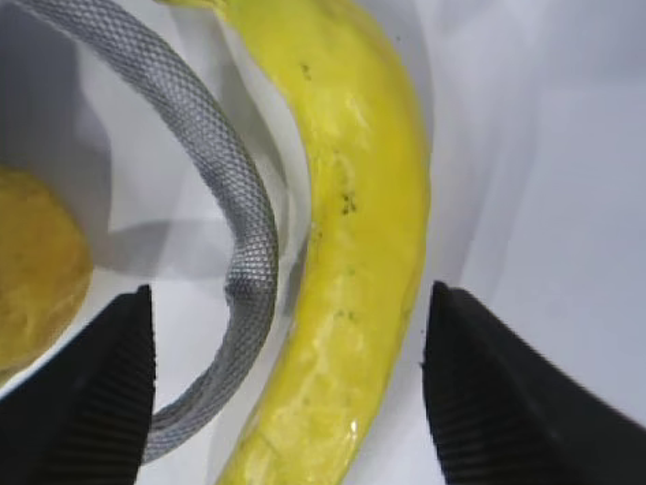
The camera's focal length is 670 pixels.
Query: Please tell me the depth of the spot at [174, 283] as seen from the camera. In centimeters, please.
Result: 23.1 cm
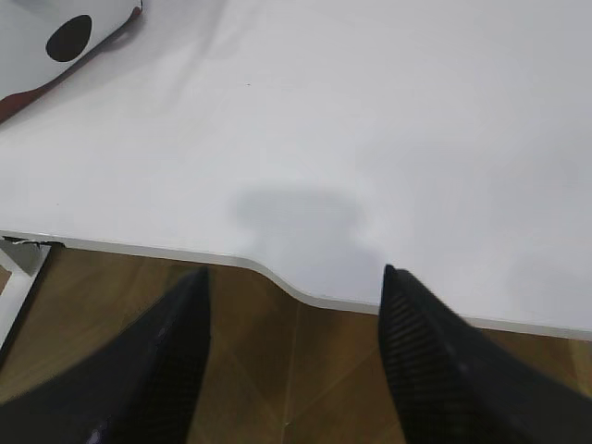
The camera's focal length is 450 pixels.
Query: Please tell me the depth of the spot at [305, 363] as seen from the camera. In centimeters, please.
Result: 105.6 cm
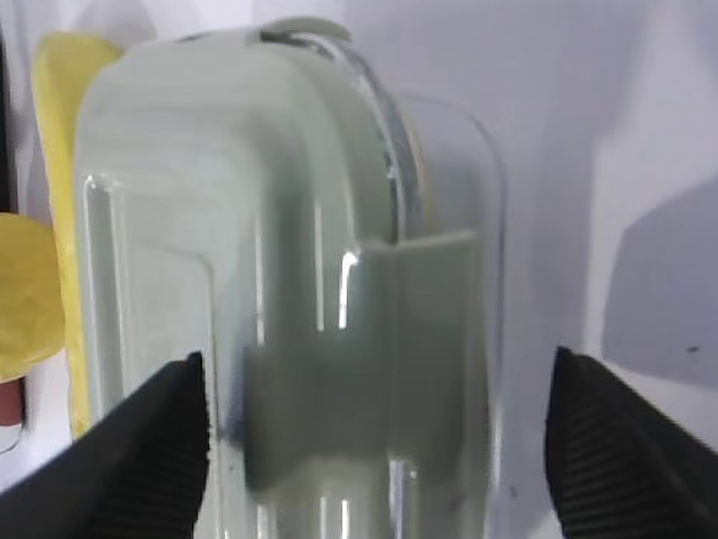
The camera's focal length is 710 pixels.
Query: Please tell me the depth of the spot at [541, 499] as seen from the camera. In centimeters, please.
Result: 15.5 cm
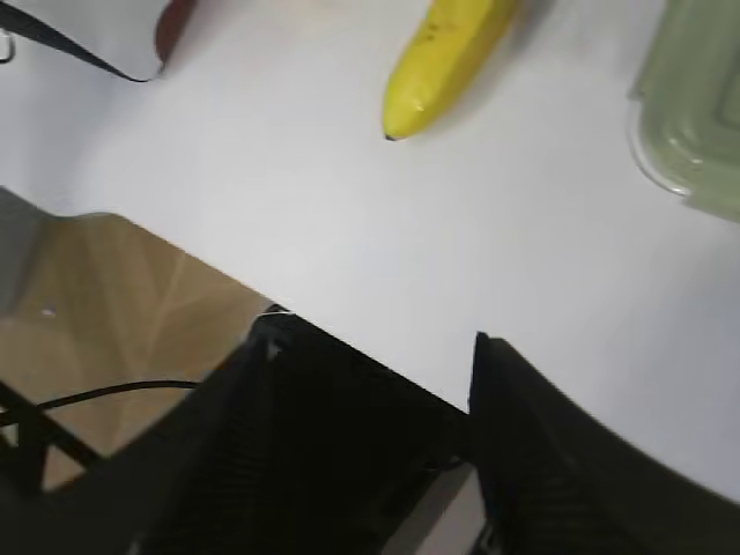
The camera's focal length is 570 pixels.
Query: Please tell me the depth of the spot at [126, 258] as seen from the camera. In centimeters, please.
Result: 140.0 cm
